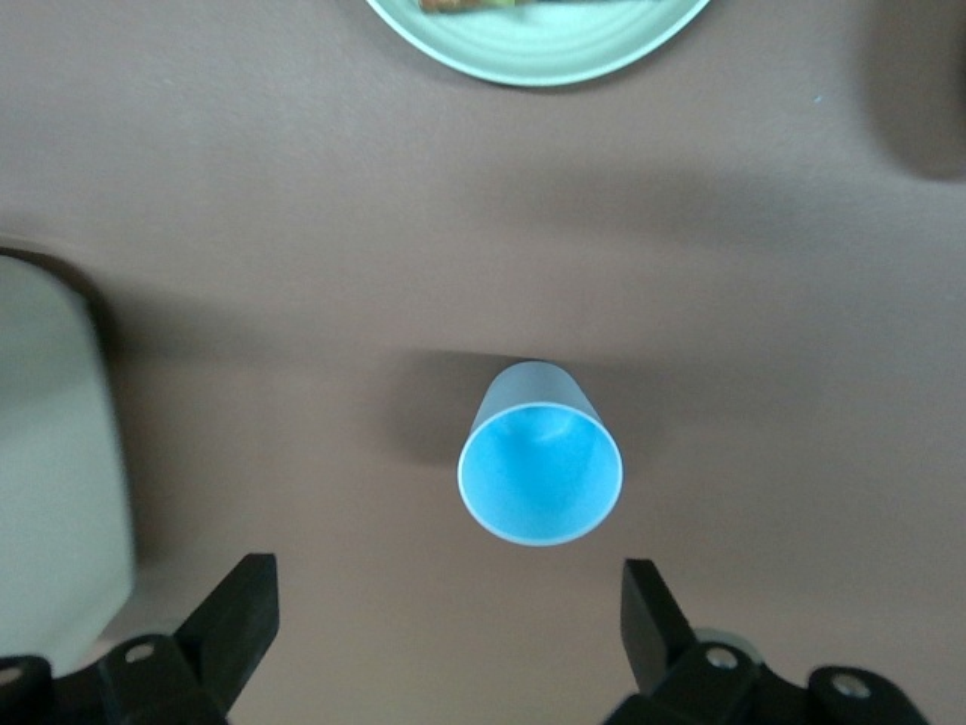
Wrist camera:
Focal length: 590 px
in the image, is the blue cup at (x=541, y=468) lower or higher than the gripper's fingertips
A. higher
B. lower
A
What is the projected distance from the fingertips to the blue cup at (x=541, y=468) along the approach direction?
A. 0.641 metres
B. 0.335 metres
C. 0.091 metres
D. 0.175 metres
D
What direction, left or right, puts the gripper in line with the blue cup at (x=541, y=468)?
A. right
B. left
A
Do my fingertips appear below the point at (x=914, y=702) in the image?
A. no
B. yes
A
